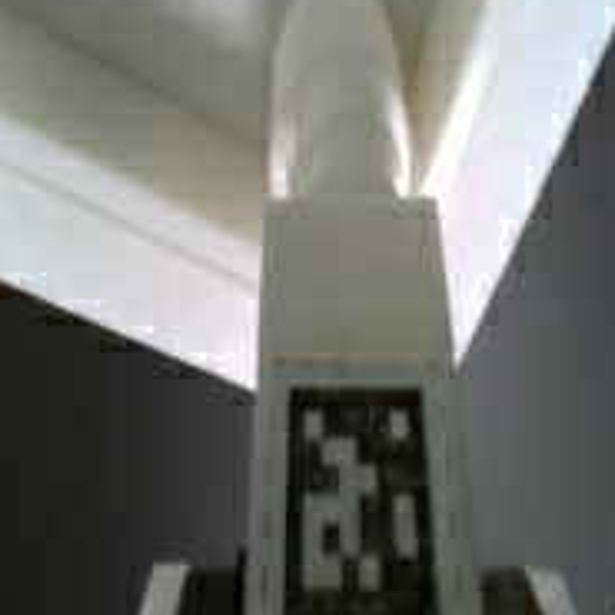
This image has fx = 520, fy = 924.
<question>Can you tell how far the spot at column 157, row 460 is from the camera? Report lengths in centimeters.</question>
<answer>That's 20.2 cm.</answer>
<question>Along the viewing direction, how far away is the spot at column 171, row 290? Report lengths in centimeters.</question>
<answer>Its depth is about 13.9 cm.</answer>
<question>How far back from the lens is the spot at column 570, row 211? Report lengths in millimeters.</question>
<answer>160 mm.</answer>
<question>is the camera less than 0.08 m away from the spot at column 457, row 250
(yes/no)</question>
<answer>No</answer>
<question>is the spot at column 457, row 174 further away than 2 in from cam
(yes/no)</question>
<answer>Yes</answer>
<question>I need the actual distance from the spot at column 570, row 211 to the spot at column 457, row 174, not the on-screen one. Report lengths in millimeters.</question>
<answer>Best guess: 58 mm.</answer>
